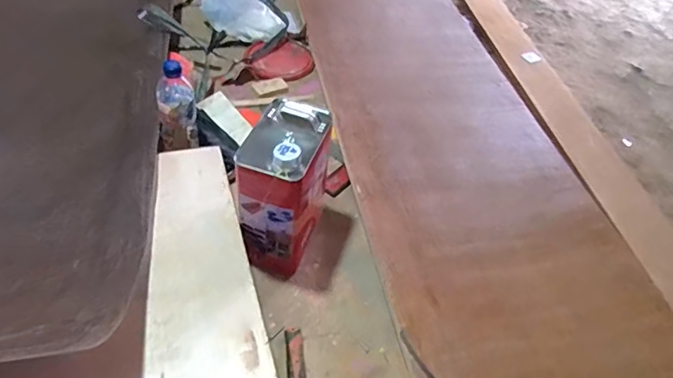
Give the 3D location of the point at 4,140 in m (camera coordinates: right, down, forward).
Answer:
(-0.540, -0.079, 0.813)

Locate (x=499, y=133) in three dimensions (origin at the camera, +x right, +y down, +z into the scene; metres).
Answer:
(0.378, -0.129, 1.161)

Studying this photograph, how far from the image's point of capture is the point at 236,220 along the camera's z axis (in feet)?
2.681

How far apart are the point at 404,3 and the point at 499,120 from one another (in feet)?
2.061

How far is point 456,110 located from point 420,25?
434 mm

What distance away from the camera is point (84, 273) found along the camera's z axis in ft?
2.168

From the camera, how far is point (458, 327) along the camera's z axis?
792 mm

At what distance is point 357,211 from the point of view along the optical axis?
0.960 meters

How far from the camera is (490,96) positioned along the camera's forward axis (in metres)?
1.267

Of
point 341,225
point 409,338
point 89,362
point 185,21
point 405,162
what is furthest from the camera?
point 185,21

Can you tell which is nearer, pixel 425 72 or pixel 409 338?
pixel 409 338

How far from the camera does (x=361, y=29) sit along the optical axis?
58.80 inches

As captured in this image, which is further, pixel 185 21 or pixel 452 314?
pixel 185 21

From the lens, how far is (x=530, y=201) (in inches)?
39.63

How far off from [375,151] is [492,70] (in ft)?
1.642

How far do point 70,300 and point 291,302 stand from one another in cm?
33.9

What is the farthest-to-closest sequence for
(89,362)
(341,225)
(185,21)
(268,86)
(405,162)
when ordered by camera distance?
(185,21), (268,86), (405,162), (341,225), (89,362)

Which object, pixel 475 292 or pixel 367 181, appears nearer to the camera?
pixel 475 292

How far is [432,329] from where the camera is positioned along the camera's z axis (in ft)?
2.563

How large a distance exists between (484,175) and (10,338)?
2.807ft

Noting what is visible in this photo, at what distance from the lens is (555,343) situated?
2.597 feet

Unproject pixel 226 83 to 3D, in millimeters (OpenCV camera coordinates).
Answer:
(-270, -260, 1230)

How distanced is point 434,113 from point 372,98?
153mm
